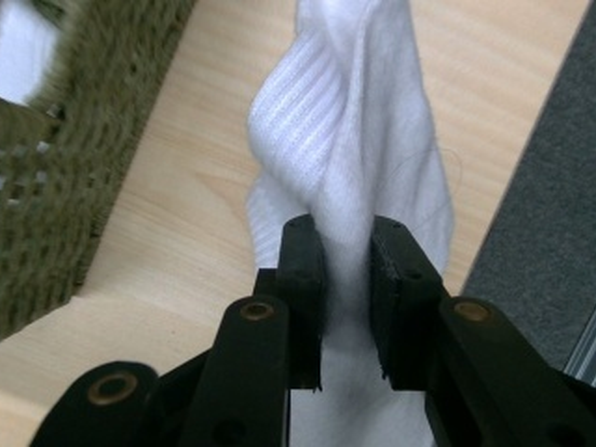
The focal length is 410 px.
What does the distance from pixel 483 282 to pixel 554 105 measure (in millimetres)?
372

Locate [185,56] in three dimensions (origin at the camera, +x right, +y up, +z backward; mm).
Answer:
(-53, 79, -192)

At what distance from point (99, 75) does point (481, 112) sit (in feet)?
0.549

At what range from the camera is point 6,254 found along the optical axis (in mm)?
135

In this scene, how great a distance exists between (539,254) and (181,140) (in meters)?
0.834

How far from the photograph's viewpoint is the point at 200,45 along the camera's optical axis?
7.54 inches

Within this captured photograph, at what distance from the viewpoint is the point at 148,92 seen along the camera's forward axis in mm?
183

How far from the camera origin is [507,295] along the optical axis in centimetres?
83.1

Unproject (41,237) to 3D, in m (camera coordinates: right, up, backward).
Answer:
(-0.096, -0.005, -0.152)

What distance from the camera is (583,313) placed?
32.89 inches

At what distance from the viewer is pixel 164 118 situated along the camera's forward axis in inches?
7.67

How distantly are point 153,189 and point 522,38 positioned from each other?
192 mm

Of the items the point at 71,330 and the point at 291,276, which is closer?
the point at 291,276

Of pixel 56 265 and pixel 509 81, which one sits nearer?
pixel 56 265

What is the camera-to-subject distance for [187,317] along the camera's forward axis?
0.204m

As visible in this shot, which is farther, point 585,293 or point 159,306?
point 585,293

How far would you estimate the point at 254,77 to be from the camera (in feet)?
0.632
